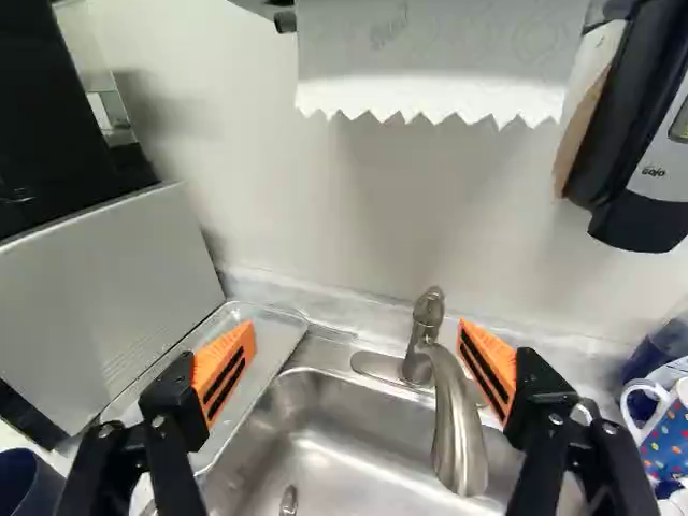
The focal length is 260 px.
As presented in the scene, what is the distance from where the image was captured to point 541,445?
9.3cm

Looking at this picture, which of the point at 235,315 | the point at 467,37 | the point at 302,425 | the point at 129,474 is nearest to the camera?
the point at 129,474

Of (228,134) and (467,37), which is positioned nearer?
(467,37)

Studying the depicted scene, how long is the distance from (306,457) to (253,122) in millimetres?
665

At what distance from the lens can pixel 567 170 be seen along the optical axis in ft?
1.077

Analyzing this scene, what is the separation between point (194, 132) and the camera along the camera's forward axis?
478mm

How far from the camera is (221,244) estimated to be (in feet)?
2.033

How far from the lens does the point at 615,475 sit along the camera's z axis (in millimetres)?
81

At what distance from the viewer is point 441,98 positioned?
181mm

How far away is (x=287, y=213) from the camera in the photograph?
50.9 centimetres

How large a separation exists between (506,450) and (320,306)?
428 mm

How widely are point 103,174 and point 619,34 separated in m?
0.677

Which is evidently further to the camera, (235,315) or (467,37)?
(235,315)

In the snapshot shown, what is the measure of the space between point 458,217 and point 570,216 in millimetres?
148

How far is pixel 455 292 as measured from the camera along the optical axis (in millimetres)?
483

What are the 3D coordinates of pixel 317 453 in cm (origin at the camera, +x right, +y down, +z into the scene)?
(-8.0, 39.5, 54.3)

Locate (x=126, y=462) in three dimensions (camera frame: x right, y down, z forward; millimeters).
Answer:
(-95, 80, 101)

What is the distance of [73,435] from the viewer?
391 mm

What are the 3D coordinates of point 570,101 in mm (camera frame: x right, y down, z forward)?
(253, -197, 291)

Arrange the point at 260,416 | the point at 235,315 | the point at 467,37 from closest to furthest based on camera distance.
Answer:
the point at 467,37 → the point at 260,416 → the point at 235,315

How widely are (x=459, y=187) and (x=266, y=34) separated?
35.5 cm

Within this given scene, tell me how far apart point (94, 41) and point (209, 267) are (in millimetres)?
397

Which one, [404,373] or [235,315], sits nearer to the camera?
[404,373]
